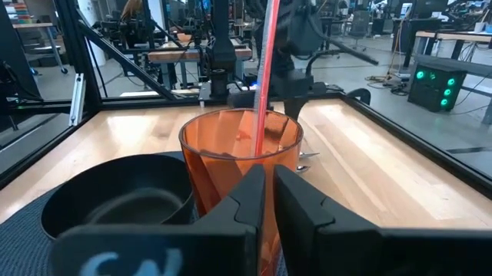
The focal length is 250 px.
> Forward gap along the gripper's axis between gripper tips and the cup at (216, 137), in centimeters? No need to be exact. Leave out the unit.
9
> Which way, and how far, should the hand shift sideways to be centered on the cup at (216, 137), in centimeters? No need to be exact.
3 to the left
